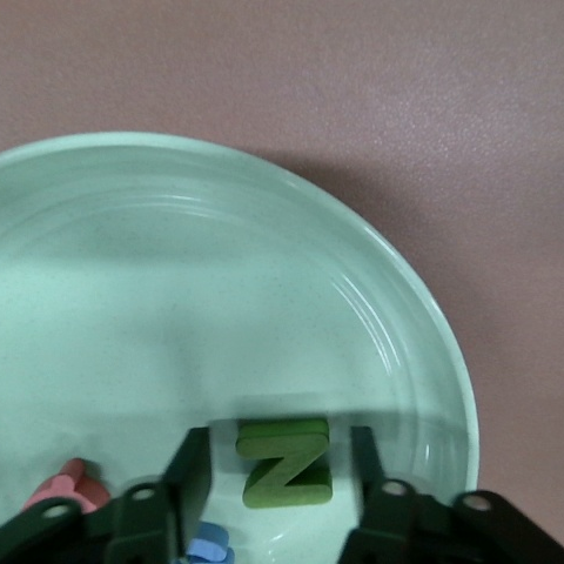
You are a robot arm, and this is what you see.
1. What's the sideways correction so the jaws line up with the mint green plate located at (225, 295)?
Left 1.6 cm
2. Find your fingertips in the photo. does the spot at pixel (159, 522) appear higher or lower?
Lower
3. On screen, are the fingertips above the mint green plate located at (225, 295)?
No
